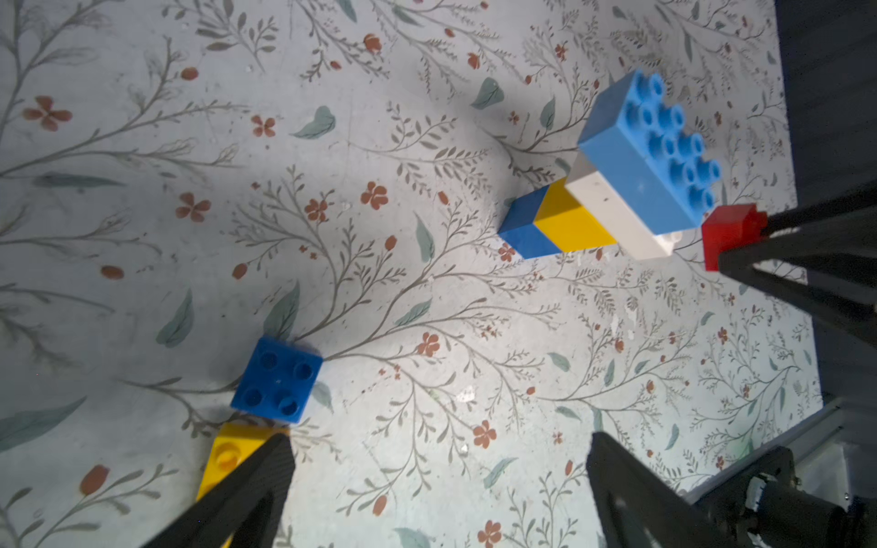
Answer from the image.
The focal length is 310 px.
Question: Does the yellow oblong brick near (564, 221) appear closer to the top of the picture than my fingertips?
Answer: Yes

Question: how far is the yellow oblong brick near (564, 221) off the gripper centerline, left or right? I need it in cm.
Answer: Right: 7.3 centimeters

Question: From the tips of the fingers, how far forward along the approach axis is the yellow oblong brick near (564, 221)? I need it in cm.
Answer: 10.8 centimeters

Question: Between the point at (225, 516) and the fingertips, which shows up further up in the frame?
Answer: The fingertips

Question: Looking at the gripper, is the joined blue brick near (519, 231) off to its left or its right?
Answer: Right

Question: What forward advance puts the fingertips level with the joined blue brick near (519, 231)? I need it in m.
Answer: 0.139 meters

